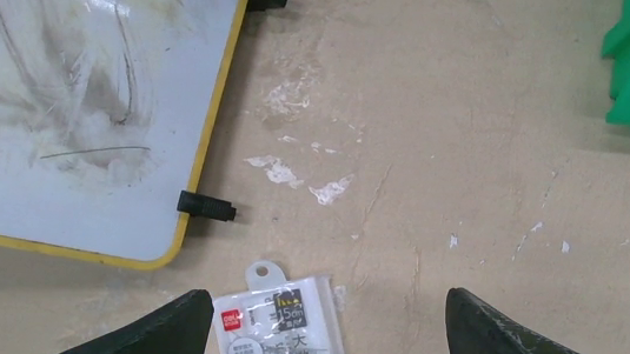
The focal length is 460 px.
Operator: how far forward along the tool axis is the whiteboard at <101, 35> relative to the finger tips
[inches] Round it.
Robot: 7 inches.
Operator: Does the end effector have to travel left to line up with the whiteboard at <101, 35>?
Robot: Yes.
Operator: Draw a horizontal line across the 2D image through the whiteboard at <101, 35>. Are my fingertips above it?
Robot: No.
